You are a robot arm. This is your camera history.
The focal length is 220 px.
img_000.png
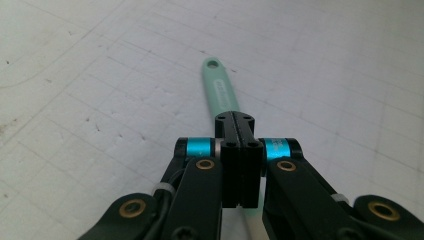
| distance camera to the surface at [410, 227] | 5 cm. |
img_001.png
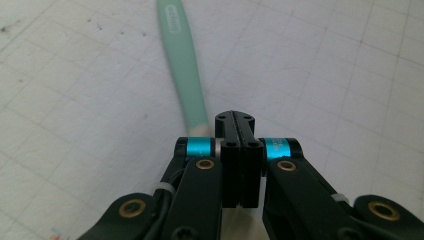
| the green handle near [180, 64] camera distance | 13 cm. |
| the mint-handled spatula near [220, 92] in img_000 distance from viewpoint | 14 cm. |
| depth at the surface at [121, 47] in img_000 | 17 cm. |
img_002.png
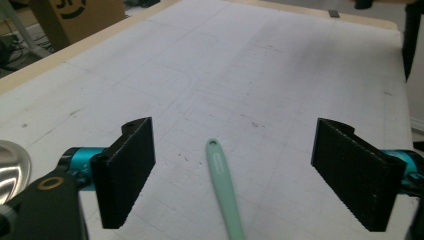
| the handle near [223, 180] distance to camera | 21 cm. |
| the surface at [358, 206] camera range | 7 cm. |
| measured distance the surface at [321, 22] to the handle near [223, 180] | 44 cm. |
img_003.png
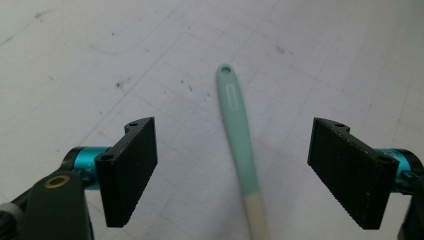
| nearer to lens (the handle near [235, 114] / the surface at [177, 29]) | The handle near [235, 114]. |
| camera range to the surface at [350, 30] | 22 cm. |
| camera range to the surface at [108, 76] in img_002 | 34 cm. |
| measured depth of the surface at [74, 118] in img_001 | 12 cm. |
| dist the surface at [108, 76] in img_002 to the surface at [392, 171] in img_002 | 36 cm. |
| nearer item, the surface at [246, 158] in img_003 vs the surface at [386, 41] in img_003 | The surface at [246, 158] in img_003. |
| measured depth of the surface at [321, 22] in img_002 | 47 cm. |
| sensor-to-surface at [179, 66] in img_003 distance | 19 cm. |
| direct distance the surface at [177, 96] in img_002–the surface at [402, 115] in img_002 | 29 cm. |
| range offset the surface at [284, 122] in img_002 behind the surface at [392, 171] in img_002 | 20 cm. |
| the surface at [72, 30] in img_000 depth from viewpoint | 18 cm. |
